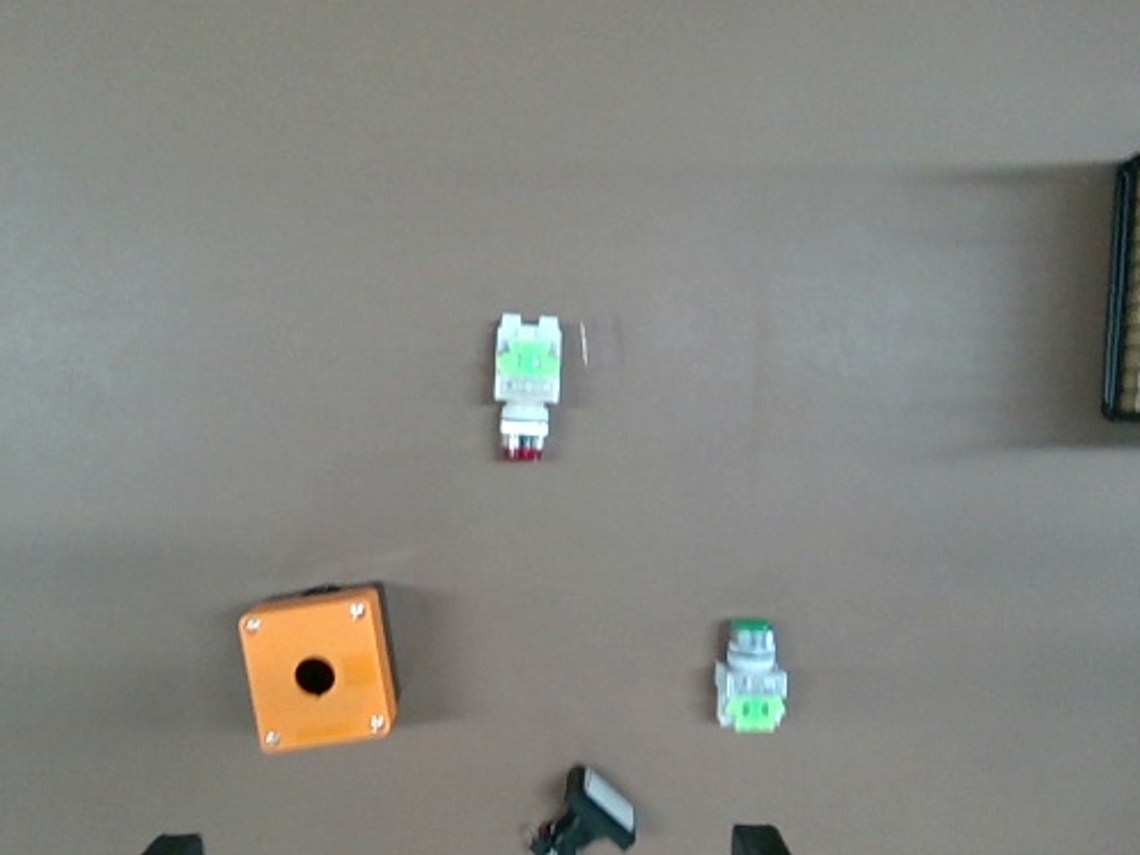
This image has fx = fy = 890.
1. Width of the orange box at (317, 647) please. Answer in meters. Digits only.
0.077
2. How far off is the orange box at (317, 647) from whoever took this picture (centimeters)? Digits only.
47.8
